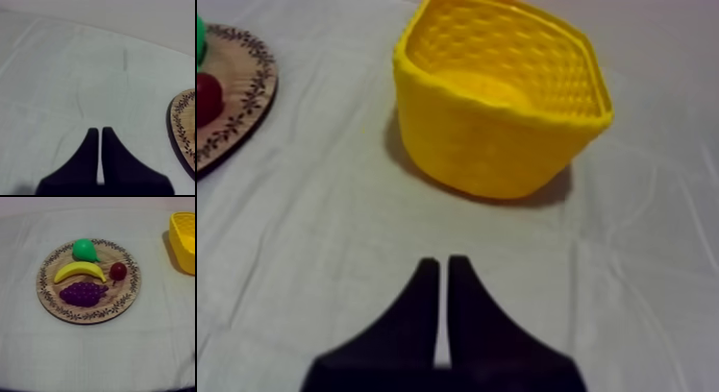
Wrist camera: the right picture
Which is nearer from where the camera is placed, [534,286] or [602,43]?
[534,286]

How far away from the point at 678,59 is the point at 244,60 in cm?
63.0

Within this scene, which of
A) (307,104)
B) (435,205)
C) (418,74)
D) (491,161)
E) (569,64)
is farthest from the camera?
(569,64)

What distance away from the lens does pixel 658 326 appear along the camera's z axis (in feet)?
1.01

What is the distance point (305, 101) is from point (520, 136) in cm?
22.6

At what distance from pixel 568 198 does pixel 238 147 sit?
1.020 ft

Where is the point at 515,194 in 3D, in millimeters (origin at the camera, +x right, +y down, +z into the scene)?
(49, -1, 349)

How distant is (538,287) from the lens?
308 millimetres

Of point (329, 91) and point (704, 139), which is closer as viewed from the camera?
point (329, 91)

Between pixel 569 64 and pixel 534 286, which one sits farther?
pixel 569 64

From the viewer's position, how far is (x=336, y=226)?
29.8 cm

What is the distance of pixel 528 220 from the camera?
0.35 meters

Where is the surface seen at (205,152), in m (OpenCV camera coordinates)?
(-0.217, -0.037, 0.297)

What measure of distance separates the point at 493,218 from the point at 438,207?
48 millimetres

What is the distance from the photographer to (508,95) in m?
0.46

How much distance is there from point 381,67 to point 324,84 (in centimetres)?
7.4

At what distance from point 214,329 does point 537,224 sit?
27.0 centimetres

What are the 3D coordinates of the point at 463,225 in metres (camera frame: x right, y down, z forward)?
(0.004, 0.024, 0.328)

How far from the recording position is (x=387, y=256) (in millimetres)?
292

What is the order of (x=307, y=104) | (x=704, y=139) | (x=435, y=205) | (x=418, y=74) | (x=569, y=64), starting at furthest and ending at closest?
(x=704, y=139), (x=569, y=64), (x=307, y=104), (x=435, y=205), (x=418, y=74)

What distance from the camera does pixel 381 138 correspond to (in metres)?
0.37

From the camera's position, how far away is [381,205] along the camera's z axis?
1.054ft

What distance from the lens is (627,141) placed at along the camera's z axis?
47.4 centimetres
